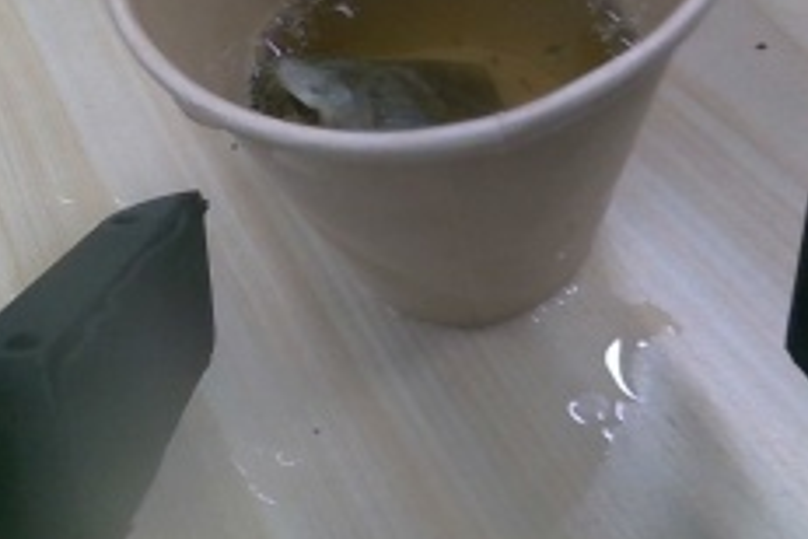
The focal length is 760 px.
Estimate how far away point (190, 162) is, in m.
0.170
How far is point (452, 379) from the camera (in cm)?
14.0
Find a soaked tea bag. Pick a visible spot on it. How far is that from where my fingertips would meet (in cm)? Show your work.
Where the fingertips would meet: pixel (492, 228), depth ~ 11.2 cm
Soaked tea bag: pixel (348, 92), depth ~ 11.3 cm
Forward = object depth - fingertip depth = 11.3 - 11.2 = 0.1 cm
Right of the fingertips ~ -2.1 cm
Down from the fingertips ~ -2.0 cm
Straight-line distance = sqrt(forward**2 + right**2 + down**2) = sqrt(0.1**2 + (-2.1)**2 + (-2.0)**2) = 2.9 cm
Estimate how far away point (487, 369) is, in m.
0.140
